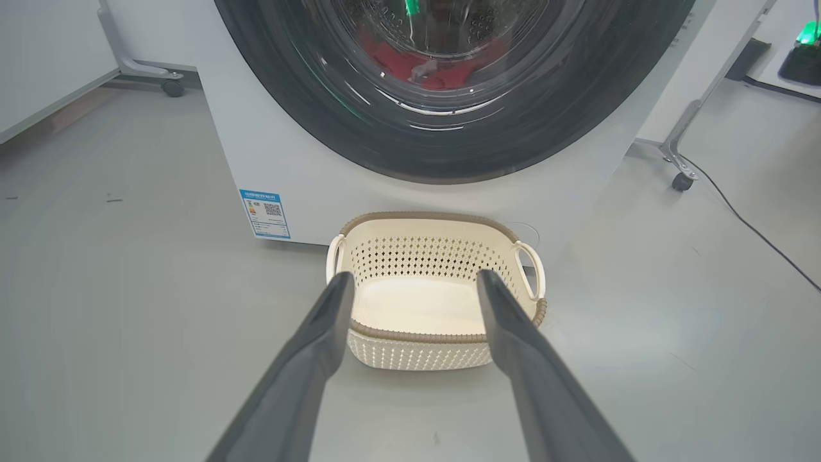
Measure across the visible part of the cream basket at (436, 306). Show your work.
Real size ≈ 20.2 cm
Endpoints: (436, 212), (436, 370)
Size in pixels = 370 − 212 = 158 px
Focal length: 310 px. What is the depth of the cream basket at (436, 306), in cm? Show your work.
Distance = focal length × real size / size in pixels = 310 × 20.2 / 158 = 39.6 cm
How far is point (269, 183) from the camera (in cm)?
41.6
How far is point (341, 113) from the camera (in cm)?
31.1
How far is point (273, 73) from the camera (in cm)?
27.8
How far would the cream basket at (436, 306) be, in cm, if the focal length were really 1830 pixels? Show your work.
Distance = focal length × real size / size in pixels = 1830 × 20.2 / 158 = 234.0 cm
